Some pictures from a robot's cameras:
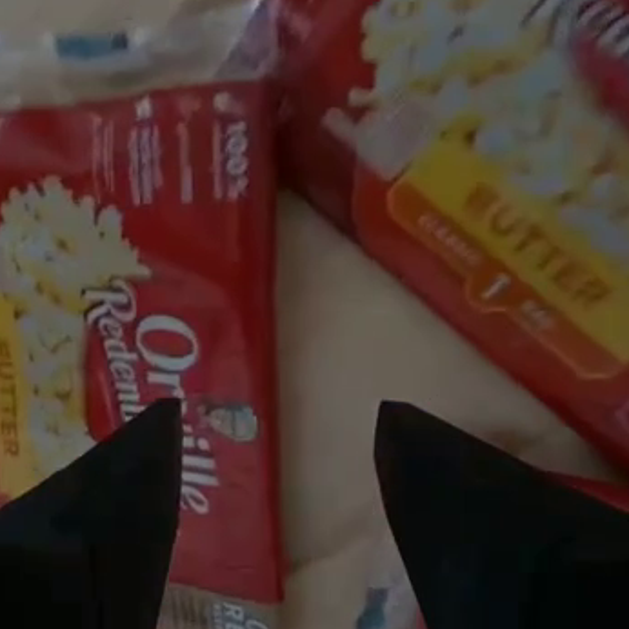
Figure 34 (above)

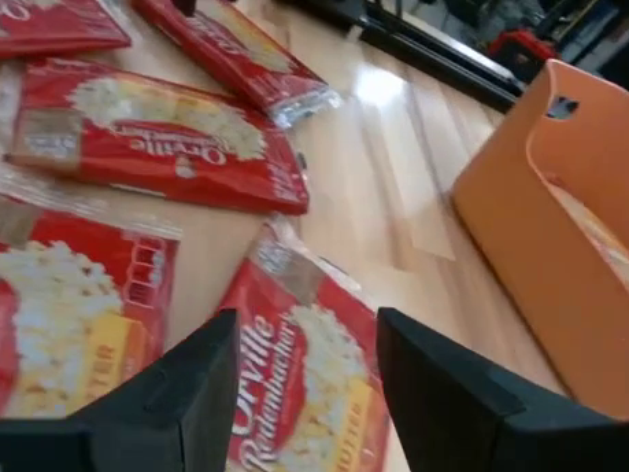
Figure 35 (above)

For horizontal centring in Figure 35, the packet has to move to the right.
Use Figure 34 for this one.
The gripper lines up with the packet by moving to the left.
